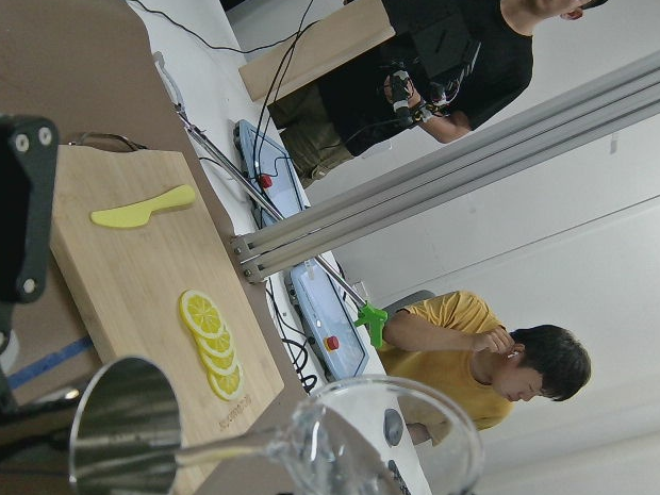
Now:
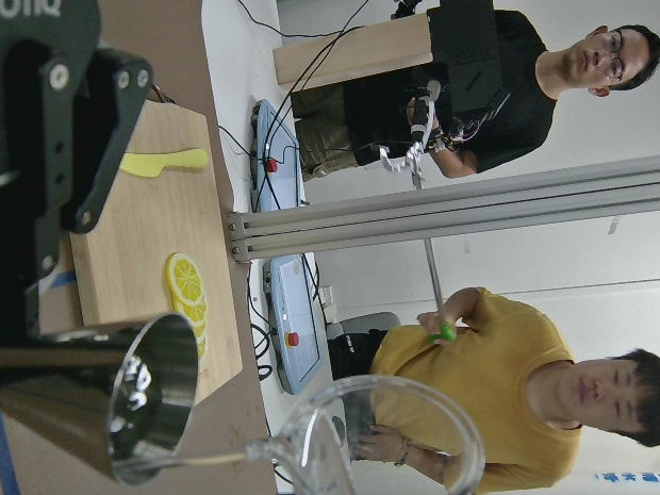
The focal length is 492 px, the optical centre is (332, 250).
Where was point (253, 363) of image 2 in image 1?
[295, 377]
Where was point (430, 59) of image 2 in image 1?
[392, 32]
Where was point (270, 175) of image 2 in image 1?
[267, 190]
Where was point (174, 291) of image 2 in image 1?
[193, 328]
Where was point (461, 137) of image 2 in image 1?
[445, 100]
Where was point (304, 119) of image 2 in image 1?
[289, 127]
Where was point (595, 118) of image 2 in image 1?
[578, 42]
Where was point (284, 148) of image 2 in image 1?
[274, 161]
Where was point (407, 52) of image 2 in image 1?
[368, 33]
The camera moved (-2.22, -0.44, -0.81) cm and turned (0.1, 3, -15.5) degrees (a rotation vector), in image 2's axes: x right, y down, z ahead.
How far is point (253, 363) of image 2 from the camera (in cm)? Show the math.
Same point in image 1: (295, 377)
Lens distortion: small
Without the rotation = (295, 377) rotated by (-0.1, -3, 15.5) degrees = (236, 361)
Disparity in x = 236 - 253 = -17 px
Pixels from centre = 236 - 332 = -96 px
Depth = (focal length * move right - pixels from centre * move ahead) / disparity = (492 * (-2.22) - (-96) * (-0.81)) / (-17) = (-1092.24 - 77.76) / (-17) = -1170 / (-17) = 68.8 cm
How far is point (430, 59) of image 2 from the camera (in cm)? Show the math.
Same point in image 1: (392, 32)
Lens distortion: small
Without the rotation = (392, 32) rotated by (-0.1, -3, 15.5) degrees = (422, 55)
Disparity in x = 422 - 430 = -8 px, too small to triangulate
Depth by eye ~ 121.4 cm
